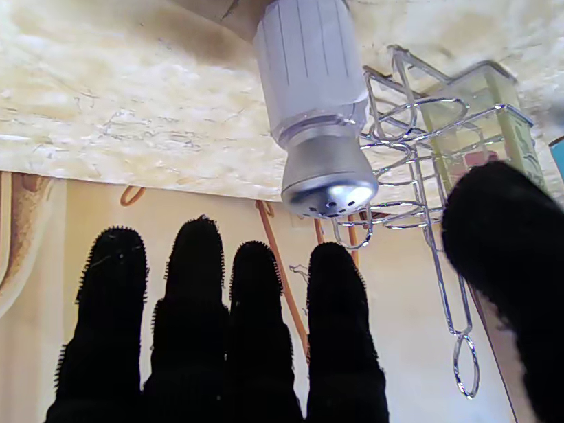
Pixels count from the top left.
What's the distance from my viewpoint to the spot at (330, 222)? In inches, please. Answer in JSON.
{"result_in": 20.8}
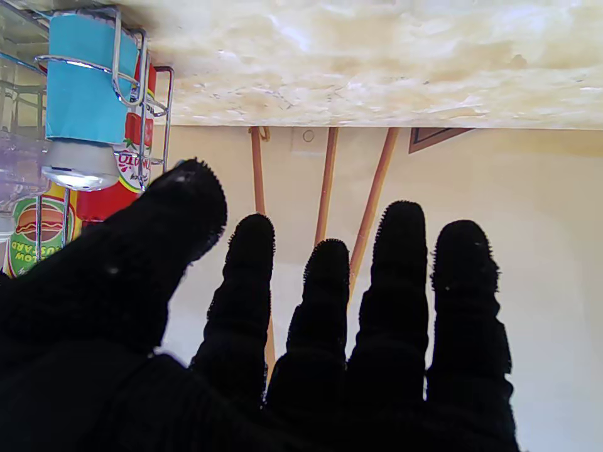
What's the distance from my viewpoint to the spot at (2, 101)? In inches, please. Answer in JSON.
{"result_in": 7.0}
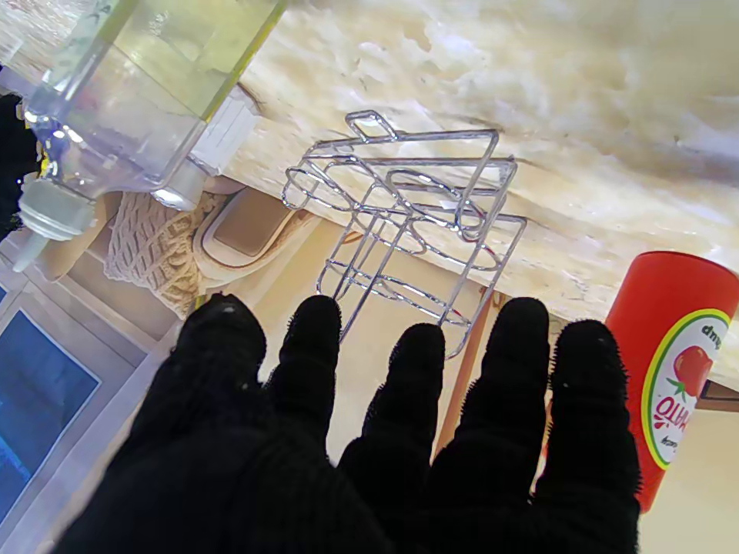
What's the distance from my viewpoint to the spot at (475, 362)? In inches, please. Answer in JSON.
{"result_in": 17.0}
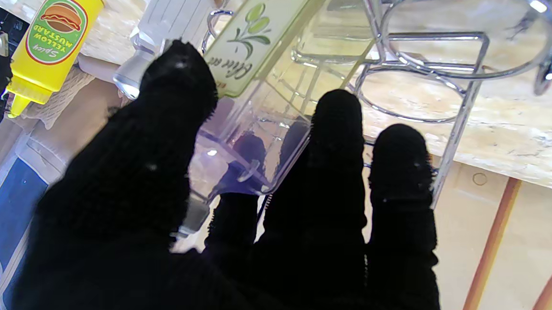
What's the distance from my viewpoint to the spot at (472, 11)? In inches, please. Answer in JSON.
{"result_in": 4.7}
